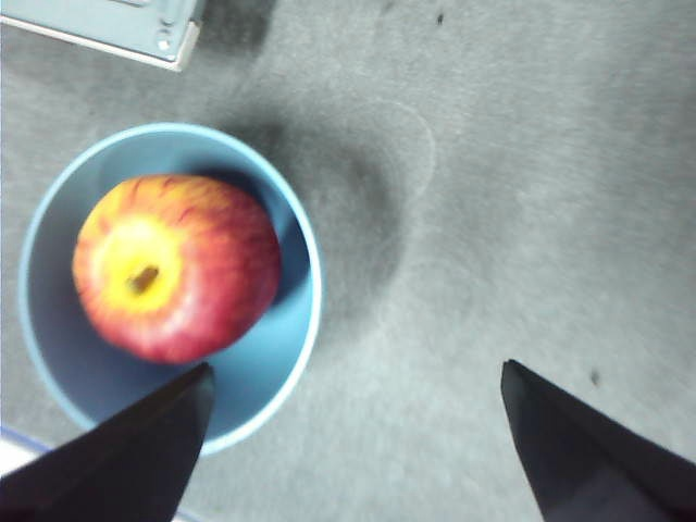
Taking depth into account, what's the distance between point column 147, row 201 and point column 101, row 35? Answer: 8.2 centimeters.
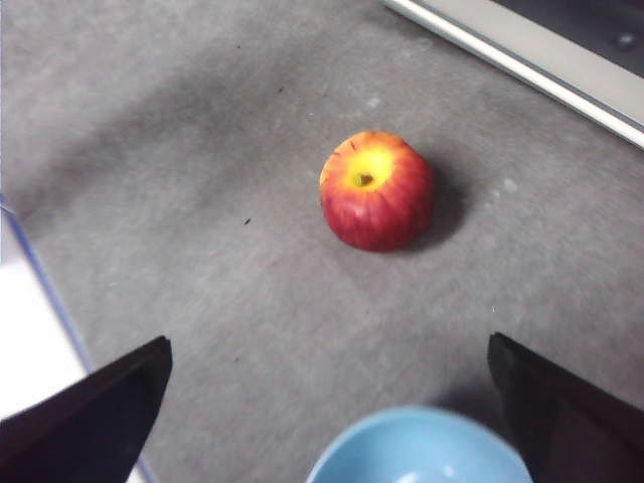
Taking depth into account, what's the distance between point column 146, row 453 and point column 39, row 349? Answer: 12.7 centimeters.
